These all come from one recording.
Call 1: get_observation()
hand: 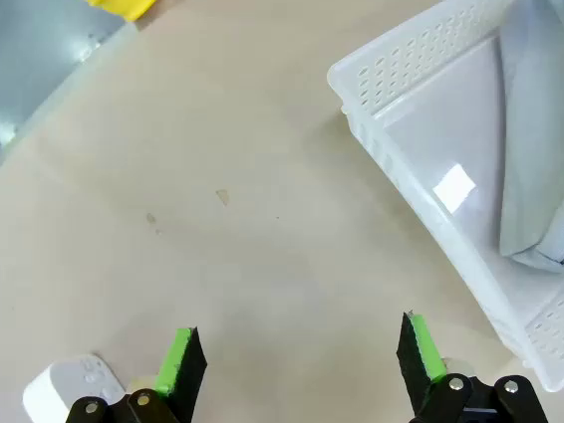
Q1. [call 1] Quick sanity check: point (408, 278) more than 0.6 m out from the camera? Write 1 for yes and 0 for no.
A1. 0

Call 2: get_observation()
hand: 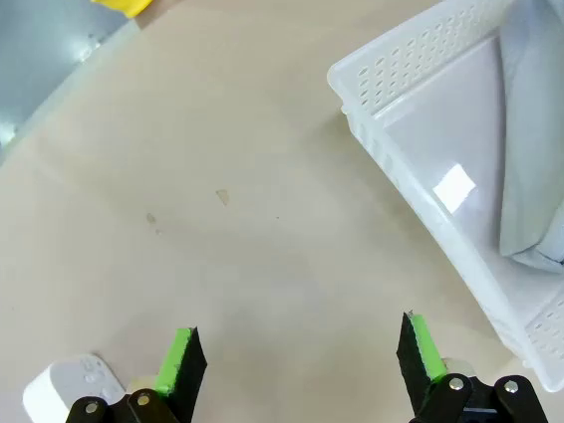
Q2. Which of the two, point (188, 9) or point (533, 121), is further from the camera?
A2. Point (188, 9).

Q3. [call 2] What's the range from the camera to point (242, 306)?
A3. Approx. 0.245 m.

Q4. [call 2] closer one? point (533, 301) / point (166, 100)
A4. Point (533, 301).

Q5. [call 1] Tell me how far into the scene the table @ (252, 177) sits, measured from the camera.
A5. Approx. 0.259 m.

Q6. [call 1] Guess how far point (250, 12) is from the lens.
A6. Approx. 0.285 m.

